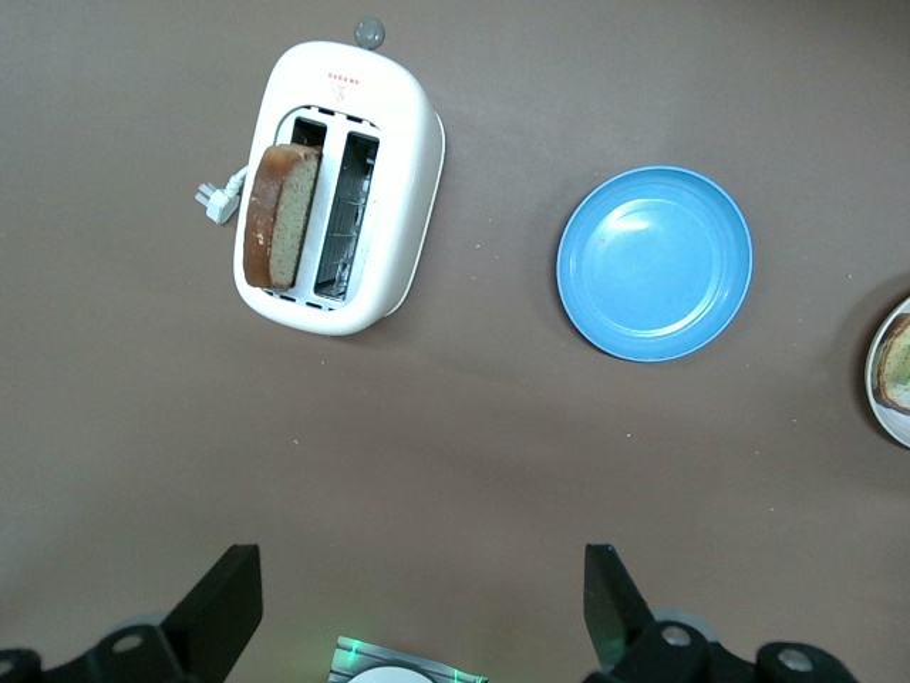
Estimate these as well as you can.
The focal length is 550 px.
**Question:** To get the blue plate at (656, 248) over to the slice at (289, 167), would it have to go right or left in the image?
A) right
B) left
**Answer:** B) left

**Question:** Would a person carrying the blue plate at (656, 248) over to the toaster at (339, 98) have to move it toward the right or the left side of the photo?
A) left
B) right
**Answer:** A) left

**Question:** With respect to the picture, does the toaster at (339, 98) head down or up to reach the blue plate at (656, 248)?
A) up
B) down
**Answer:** B) down

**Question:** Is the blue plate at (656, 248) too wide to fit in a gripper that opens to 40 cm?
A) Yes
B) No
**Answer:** B) No

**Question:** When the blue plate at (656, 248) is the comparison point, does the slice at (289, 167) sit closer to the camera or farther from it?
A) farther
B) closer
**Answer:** B) closer

